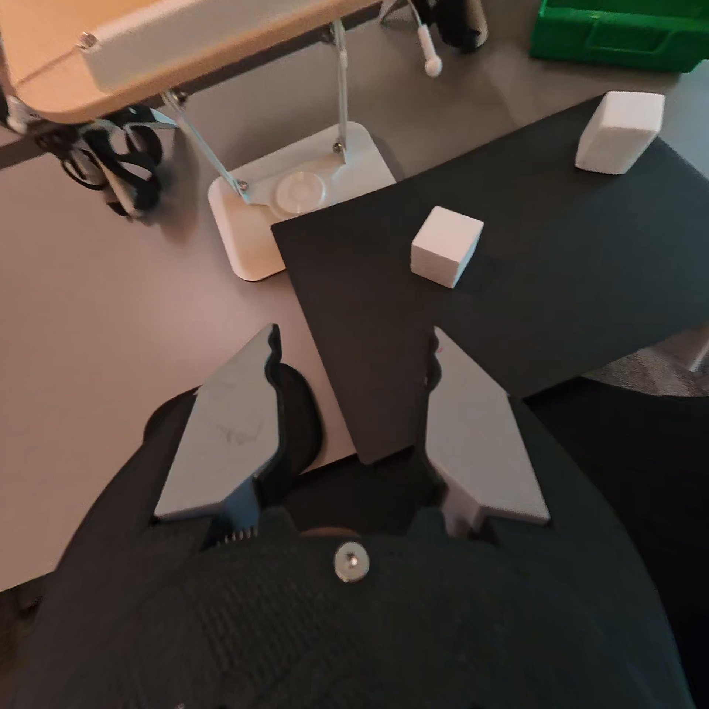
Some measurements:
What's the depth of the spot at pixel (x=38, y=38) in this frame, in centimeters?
Around 22.3 cm.

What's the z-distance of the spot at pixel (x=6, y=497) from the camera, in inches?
Close to 13.1 in.

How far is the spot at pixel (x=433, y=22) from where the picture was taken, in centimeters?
38.7 cm or so.

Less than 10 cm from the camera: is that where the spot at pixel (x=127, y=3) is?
no

